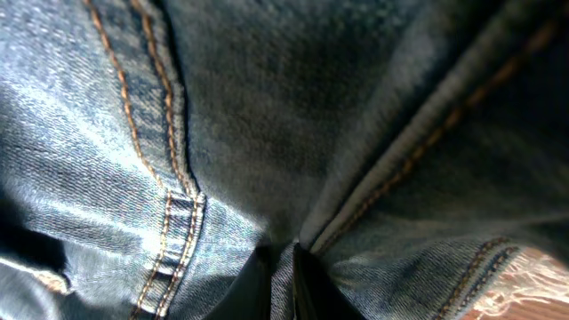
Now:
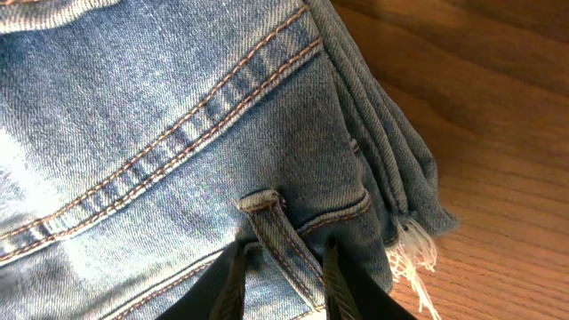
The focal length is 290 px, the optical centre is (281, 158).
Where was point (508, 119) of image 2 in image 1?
out of view
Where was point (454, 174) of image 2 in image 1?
out of view
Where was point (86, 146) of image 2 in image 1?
out of view
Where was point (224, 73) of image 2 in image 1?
out of view
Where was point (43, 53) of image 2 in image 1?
out of view
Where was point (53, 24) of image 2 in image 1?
out of view
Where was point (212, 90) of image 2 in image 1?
out of view
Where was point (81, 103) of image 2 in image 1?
out of view
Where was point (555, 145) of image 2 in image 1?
out of view
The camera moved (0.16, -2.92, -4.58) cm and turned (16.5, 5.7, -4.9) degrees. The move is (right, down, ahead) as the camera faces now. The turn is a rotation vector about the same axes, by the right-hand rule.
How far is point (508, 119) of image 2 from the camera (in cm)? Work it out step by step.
In image 1: out of view, so can't triangulate
Estimated depth ≈ 9.8 cm
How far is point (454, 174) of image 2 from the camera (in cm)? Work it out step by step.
In image 1: out of view, so can't triangulate
Estimated depth ≈ 10.6 cm
